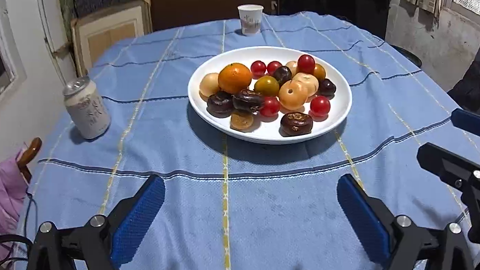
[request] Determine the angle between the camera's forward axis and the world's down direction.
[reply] 44°
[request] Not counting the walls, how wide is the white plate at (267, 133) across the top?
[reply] 24.6 cm
